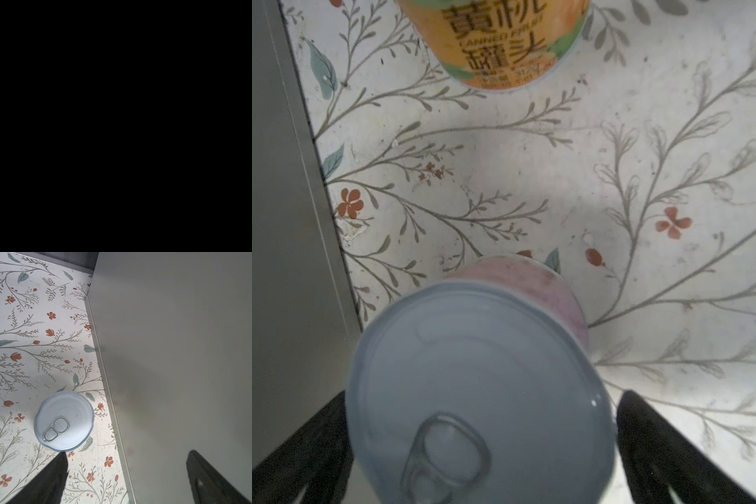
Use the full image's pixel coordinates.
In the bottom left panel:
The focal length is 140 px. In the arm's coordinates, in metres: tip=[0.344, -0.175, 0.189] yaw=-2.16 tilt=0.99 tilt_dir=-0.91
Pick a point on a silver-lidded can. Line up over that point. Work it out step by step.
Silver-lidded can: pixel (64, 421)
Spot straight below the gripper: (79, 455)
Error right in the image ≈ -0.036 m
Error up in the image ≈ 0.040 m
Image right, in the arm's axes = (cos(yaw), sin(yaw)) = (cos(-2.16), sin(-2.16)) = (-0.556, -0.831)
Image up, in the arm's axes = (-sin(yaw), cos(yaw)) = (0.831, -0.556)
Move = error right × image right + error up × image up = -0.036 × (-0.556, -0.831) + 0.040 × (0.831, -0.556) = (0.053, 0.008) m
New position = tip + move = (0.344, -0.175) + (0.053, 0.008) = (0.397, -0.167) m
Distance to move = √(0.053² + 0.008²) = 0.054 m
Already lined up (within 0.02 m)? 0.054 ≥ 0.02, so no
